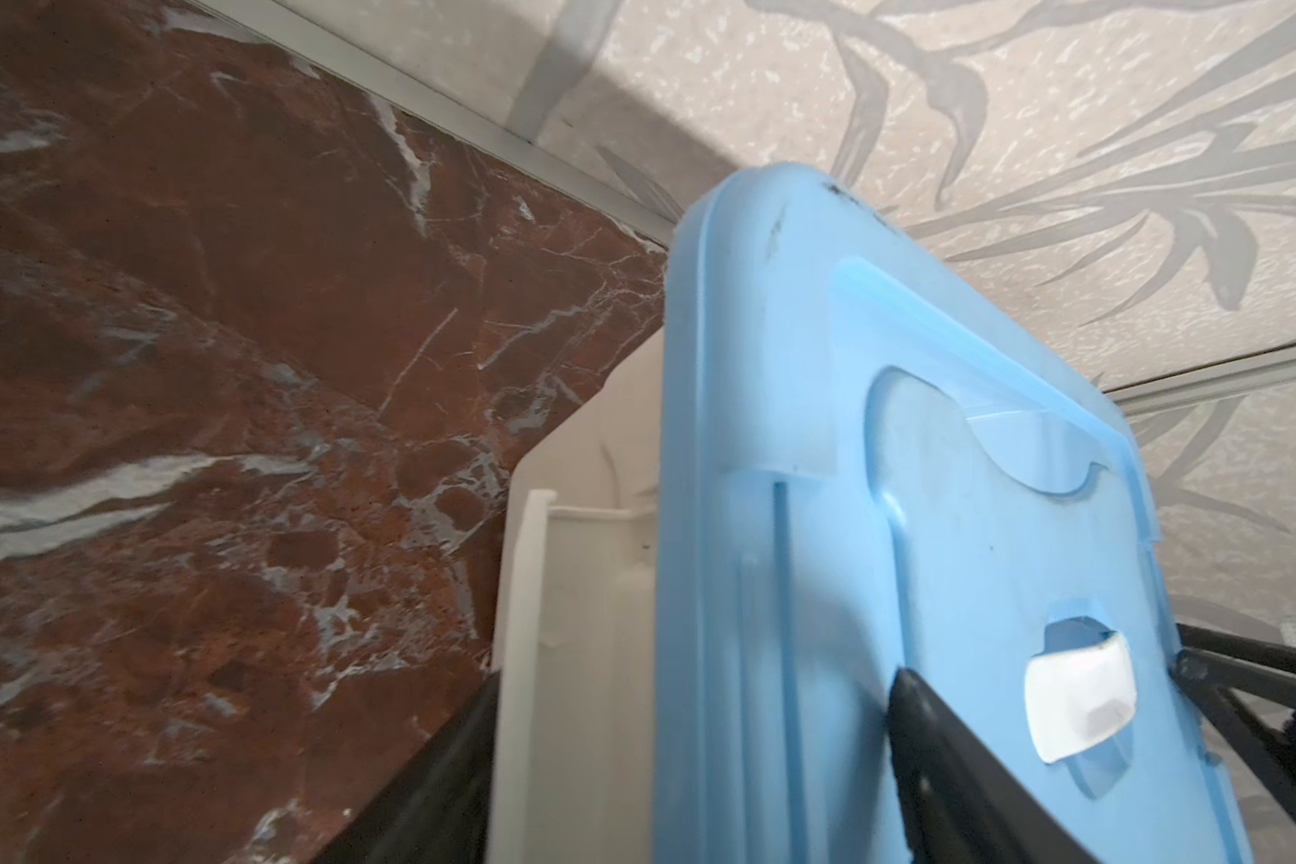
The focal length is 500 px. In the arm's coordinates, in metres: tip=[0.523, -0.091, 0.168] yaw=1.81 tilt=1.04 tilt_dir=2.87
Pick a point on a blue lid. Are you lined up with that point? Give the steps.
Blue lid: at (908, 507)
Going straight down, the gripper lands at: (699, 705)
Gap right in the picture ~ 0.040 m
Gap up in the picture ~ 0.036 m
Picture right, in the arm's axes = (cos(yaw), sin(yaw)) = (cos(1.81), sin(1.81)) = (-0.237, 0.972)
Picture up, in the arm's axes = (-sin(yaw), cos(yaw)) = (-0.972, -0.237)
Move = gap right * picture right + gap up * picture up = 0.040 * (-0.237, 0.972) + 0.036 * (-0.972, -0.237) = (-0.044, 0.030) m
Target = tip + move = (0.523, -0.091) + (-0.044, 0.030) = (0.479, -0.061) m
Distance to move = sqrt((-0.044)**2 + 0.030**2) = 0.053 m
Lined up (within 0.02 m)? 0.053 >= 0.02, so no
